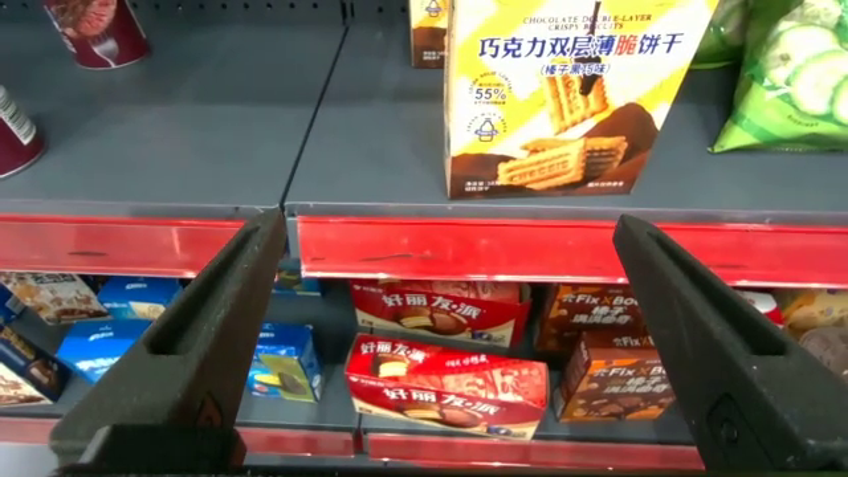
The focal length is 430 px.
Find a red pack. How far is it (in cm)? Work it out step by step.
Pixel: (475, 392)
Endpoints: (345, 372), (546, 404)
Size in pixels = √((546 - 345)² + (404 - 372)²) = 204 px
Real size ≈ 24.2 cm
Distance from the camera = focal length · real size / size in pixels = 430 · 24.2 / 204 = 51.0 cm
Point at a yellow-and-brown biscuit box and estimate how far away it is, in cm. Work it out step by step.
Pixel: (566, 68)
Endpoints: (445, 99), (673, 99)
Size in pixels = 673 - 445 = 228 px
Real size ≈ 12.2 cm
Distance from the camera = focal length · real size / size in pixels = 430 · 12.2 / 228 = 23.0 cm
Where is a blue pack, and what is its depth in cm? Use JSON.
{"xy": [98, 342], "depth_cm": 52.2}
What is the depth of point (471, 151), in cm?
25.1
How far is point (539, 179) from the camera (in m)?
0.27
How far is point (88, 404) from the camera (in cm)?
6.6
